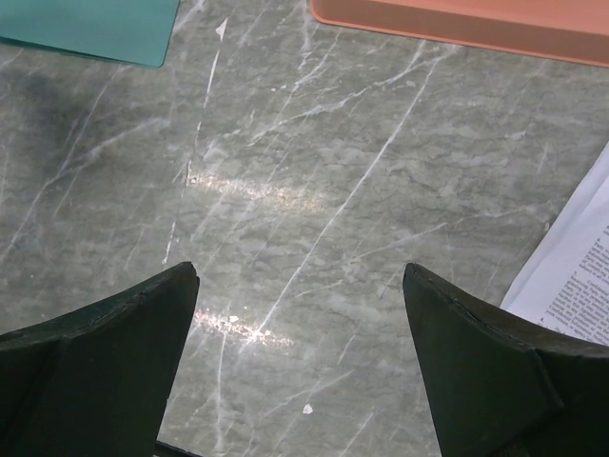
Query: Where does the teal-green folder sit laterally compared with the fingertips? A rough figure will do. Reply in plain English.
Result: The lateral move that lines the hand up with the teal-green folder is 209 millimeters left.
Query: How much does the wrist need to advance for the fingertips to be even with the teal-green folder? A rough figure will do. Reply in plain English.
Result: The axial distance from the jaws to the teal-green folder is 342 millimeters.
